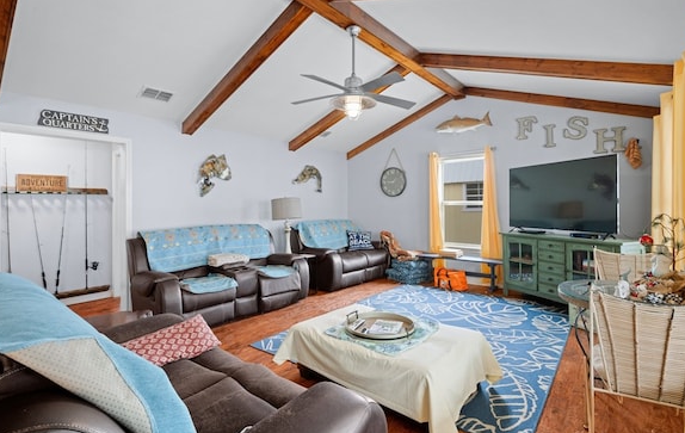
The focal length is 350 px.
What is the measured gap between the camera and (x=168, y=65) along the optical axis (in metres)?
3.58

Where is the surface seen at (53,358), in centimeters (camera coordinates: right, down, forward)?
(-63, 31, 78)

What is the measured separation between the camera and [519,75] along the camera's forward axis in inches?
159

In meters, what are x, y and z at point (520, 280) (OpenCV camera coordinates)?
(2.31, 0.83, 4.43)

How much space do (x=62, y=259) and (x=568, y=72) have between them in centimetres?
640

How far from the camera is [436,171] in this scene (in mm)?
5756

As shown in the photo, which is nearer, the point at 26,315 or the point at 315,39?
the point at 26,315

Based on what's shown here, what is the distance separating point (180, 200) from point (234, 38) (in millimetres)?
2215

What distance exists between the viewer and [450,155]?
5684 millimetres

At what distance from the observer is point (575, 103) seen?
4256 millimetres

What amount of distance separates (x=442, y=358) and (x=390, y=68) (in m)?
3.69

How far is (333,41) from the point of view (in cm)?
369

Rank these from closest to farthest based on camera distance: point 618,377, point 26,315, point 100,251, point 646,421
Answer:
point 26,315
point 618,377
point 646,421
point 100,251

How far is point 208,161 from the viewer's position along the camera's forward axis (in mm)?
4868

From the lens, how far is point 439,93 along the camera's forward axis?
18.2 ft

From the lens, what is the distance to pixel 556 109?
4556 millimetres

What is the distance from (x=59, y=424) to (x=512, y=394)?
7.90 ft

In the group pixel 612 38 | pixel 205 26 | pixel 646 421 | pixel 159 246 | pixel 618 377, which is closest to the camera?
pixel 618 377

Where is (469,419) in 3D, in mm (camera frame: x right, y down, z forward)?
(749, 1192, 2019)

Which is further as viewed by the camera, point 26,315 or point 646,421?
point 646,421

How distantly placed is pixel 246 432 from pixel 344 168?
623cm

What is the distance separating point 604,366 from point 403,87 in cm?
425

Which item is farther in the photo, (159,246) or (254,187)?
(254,187)
